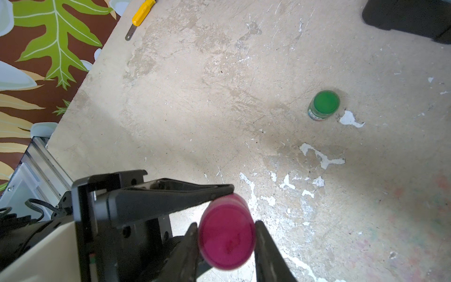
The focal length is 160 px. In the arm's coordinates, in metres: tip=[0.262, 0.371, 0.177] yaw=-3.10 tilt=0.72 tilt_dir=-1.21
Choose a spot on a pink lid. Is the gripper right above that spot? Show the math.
Pink lid: at (227, 225)
Spot straight below the gripper: (225, 231)
Error right in the image: about 0.004 m
Error up in the image: about 0.006 m
Image right, in the arm's axes = (cos(yaw), sin(yaw)) = (cos(-3.10), sin(-3.10)) = (-0.999, -0.042)
Image up, in the arm's axes = (-sin(yaw), cos(yaw)) = (0.042, -0.999)
Move = error right * image right + error up * image up = 0.004 * (-0.999, -0.042) + 0.006 * (0.042, -0.999) = (-0.004, -0.006) m
New position = tip + move = (0.262, 0.371) + (-0.004, -0.006) = (0.258, 0.365) m
Length of the move = sqrt((-0.004)^2 + (-0.006)^2) = 0.007 m
Lined up (within 0.02 m)? 0.007 < 0.02, so yes
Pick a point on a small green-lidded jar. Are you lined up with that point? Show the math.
Small green-lidded jar: at (324, 104)
Spot straight below the gripper: (225, 231)
Error right in the image: about 0.104 m
Error up in the image: about 0.123 m
Image right, in the arm's axes = (cos(yaw), sin(yaw)) = (cos(-3.10), sin(-3.10)) = (-0.999, -0.042)
Image up, in the arm's axes = (-sin(yaw), cos(yaw)) = (0.042, -0.999)
Move = error right * image right + error up * image up = 0.104 * (-0.999, -0.042) + 0.123 * (0.042, -0.999) = (-0.099, -0.127) m
New position = tip + move = (0.262, 0.371) + (-0.099, -0.127) = (0.163, 0.244) m
Length of the move = sqrt((-0.099)^2 + (-0.127)^2) = 0.161 m
Lined up (within 0.02 m)? 0.161 >= 0.02, so no
